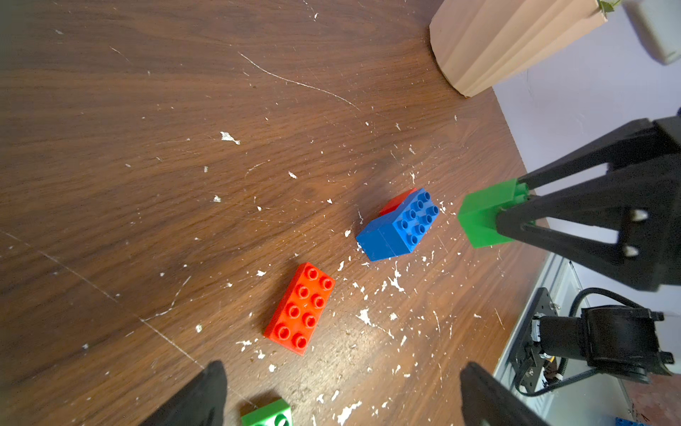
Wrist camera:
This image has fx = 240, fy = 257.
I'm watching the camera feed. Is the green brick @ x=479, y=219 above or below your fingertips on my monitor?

The green brick @ x=479, y=219 appears above the fingertips in the frame.

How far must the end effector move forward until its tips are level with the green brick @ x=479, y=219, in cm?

Approximately 9.9 centimeters.

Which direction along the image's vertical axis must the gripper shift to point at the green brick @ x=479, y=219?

It has to go up to point at the green brick @ x=479, y=219.

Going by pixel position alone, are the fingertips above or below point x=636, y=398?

In the image, the fingertips are above point x=636, y=398.

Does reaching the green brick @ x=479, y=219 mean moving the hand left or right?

From what I can see, right.

